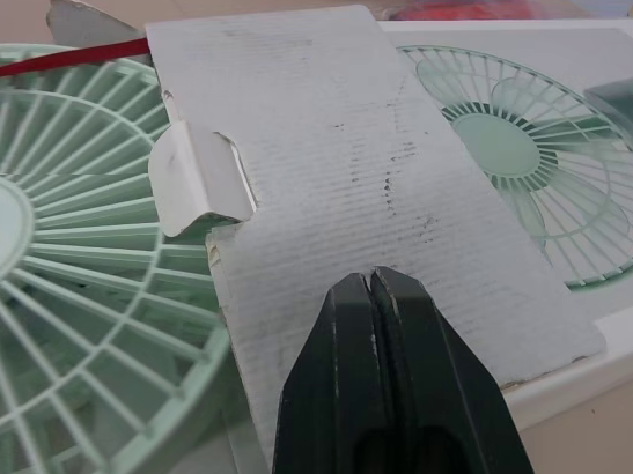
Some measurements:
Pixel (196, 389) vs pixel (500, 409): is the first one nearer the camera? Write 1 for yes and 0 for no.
0
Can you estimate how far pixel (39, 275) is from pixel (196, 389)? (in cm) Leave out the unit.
4.5
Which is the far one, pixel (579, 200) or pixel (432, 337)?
pixel (579, 200)
